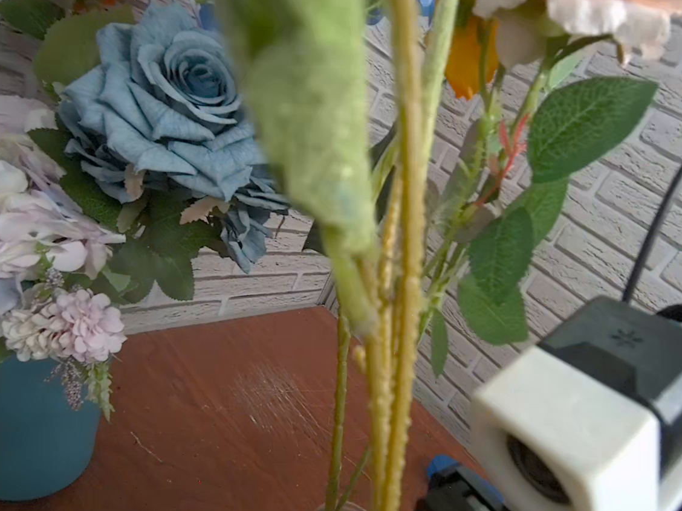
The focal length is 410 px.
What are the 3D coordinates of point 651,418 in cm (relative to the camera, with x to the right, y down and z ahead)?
(5.7, 2.8, 6.7)

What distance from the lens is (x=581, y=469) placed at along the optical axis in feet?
0.211

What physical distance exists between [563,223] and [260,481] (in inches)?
23.72

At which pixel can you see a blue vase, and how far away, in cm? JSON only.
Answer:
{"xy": [28, 432], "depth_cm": 35.3}

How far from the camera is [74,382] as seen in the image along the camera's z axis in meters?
0.260

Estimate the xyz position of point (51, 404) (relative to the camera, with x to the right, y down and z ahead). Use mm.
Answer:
(-238, 118, 350)

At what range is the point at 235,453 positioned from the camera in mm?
518

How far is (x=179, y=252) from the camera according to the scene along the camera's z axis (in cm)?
32.4

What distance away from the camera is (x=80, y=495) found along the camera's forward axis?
0.408 m

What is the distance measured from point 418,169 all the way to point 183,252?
0.295m

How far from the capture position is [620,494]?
0.217 ft

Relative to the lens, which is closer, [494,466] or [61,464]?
[494,466]

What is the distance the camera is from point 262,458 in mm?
530

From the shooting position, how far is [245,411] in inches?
23.12

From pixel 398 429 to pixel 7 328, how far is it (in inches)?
10.01

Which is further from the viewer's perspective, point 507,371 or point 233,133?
point 233,133

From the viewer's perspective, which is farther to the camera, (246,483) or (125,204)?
(246,483)

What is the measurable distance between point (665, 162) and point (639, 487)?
0.692 meters
